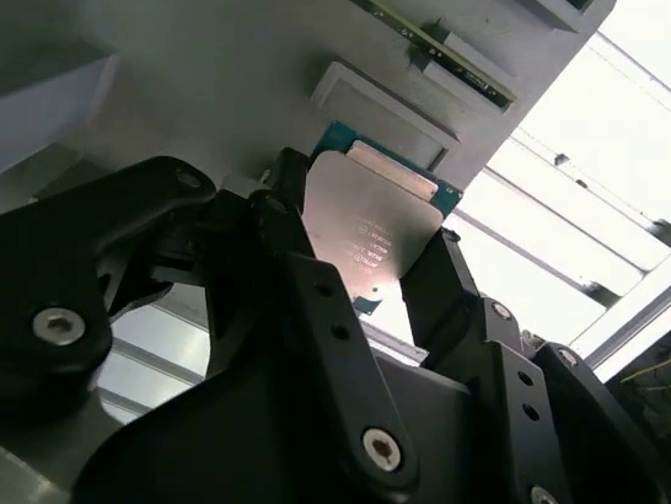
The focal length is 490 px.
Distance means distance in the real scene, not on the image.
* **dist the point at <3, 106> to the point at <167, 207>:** 0.07 metres
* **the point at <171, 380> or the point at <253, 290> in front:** the point at <253, 290>
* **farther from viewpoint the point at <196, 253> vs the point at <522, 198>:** the point at <522, 198>
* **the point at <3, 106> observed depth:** 0.12 metres
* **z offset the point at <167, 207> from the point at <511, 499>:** 0.03 metres
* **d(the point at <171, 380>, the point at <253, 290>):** 0.20 metres
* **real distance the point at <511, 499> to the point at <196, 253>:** 0.07 metres
